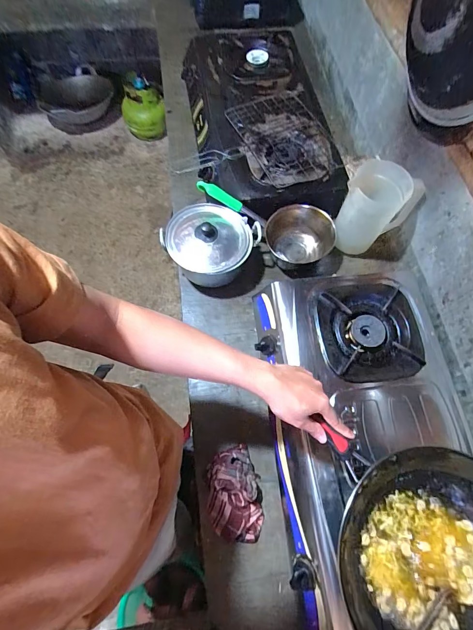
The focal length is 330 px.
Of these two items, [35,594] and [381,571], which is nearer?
[35,594]

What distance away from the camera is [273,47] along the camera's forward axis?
1059mm

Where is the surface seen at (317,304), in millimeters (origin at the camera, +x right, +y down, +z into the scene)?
(178, -24, 721)

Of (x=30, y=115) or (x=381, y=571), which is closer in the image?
(x=381, y=571)

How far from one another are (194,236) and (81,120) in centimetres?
174.8

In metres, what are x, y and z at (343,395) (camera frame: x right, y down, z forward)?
(0.213, 0.161, 0.649)

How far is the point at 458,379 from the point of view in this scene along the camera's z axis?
73.5cm

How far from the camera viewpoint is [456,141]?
2.190 ft

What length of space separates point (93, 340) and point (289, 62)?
102.4cm

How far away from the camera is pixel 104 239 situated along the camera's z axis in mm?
1666

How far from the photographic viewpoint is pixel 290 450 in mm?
643

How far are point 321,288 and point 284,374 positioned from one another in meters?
0.330

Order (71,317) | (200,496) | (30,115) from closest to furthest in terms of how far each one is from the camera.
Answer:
(71,317)
(200,496)
(30,115)

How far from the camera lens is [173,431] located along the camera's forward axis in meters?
0.532

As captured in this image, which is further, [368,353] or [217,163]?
[217,163]

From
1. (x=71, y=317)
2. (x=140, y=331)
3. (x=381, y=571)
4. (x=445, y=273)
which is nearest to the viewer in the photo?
(x=71, y=317)

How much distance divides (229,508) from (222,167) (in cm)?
79.1

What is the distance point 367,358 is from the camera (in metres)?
0.691

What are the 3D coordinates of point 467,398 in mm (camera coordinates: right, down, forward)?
(513, 186, 723)

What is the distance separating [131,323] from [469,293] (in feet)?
2.228

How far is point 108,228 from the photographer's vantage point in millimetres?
1683

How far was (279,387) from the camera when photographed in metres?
0.456

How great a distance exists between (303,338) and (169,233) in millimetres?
403
